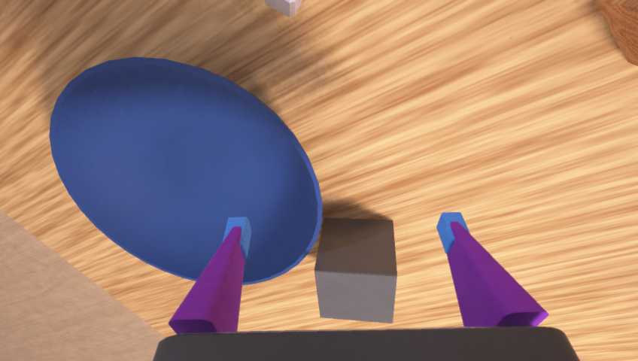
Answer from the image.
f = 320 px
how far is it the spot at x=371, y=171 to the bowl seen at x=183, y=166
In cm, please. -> That's roughly 14.2 centimetres.
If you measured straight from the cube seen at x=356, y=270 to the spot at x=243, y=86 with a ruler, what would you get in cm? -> About 14.1 centimetres.
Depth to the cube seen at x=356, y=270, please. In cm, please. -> Approximately 21.2 centimetres.
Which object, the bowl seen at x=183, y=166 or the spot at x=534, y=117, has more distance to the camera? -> The more distant is the bowl seen at x=183, y=166.
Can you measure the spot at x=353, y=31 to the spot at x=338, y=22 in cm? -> Estimated: 0.9 centimetres.
